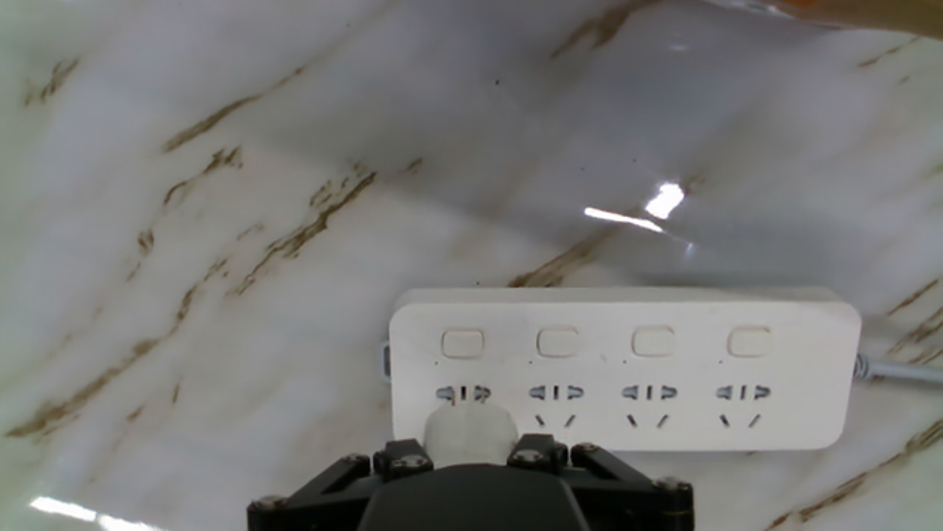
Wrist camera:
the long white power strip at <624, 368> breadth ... 8 centimetres
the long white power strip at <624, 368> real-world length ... 21 centimetres
